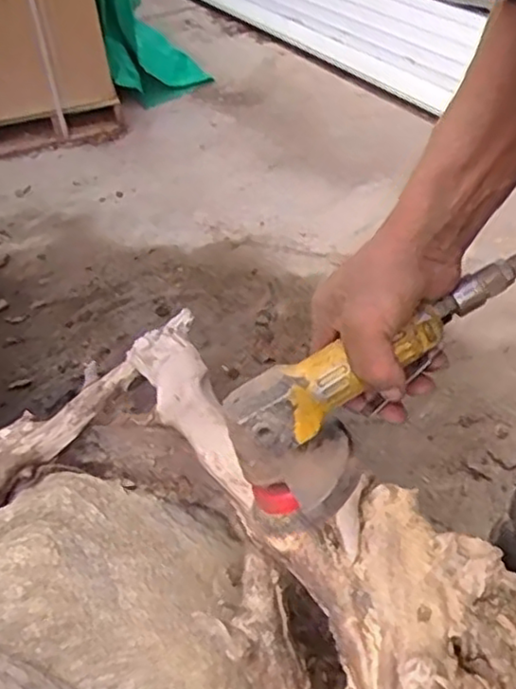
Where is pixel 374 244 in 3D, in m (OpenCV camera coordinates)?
(0.078, -0.067, 0.459)

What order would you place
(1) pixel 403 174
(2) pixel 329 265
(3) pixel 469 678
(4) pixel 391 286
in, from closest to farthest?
(4) pixel 391 286 → (3) pixel 469 678 → (2) pixel 329 265 → (1) pixel 403 174

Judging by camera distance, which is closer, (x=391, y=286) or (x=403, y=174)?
(x=391, y=286)

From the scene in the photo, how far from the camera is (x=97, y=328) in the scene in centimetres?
181.2

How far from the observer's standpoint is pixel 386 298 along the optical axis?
0.446 metres

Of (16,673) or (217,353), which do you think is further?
(217,353)

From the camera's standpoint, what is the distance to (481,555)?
25.17 inches

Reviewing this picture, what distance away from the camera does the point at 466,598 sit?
615 mm

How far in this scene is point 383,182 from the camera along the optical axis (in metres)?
2.227

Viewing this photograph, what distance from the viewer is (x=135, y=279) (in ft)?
6.474

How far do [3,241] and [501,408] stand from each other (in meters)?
1.579

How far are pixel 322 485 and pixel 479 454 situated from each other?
101.6 cm

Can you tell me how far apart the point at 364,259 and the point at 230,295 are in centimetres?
143.8

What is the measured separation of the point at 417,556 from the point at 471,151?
390mm

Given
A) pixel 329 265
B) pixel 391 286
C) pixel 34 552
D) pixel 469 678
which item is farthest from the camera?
pixel 329 265

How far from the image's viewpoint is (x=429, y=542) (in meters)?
0.667

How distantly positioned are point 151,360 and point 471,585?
0.437 metres

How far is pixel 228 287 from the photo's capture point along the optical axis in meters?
1.924

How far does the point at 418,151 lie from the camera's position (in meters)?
2.407

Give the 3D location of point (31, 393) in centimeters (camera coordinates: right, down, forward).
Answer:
(-52.5, 11.5, 162.0)

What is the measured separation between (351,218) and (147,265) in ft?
2.092

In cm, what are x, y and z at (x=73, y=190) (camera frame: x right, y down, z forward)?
(-63.1, -52.8, 241.5)

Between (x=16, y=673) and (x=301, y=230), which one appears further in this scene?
(x=301, y=230)
